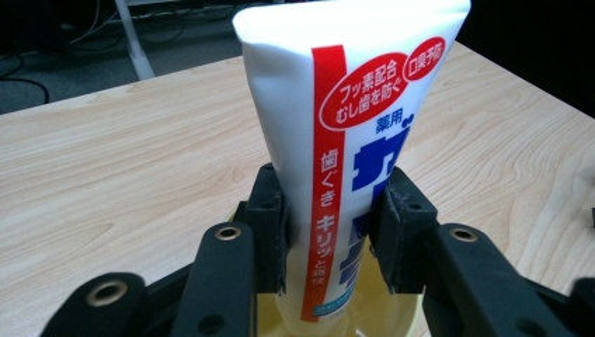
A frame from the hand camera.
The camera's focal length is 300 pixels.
Say whether the white toothpaste tube @ (337,127) is located less than 2.6 centimetres from the camera that shot this.
Answer: No.
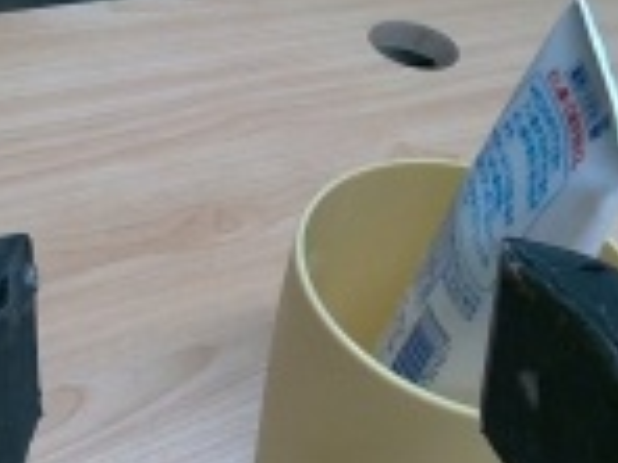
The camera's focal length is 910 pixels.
Say whether the tube @ (540,173) is located less than 30 centimetres from the camera that shot this.
Answer: Yes.
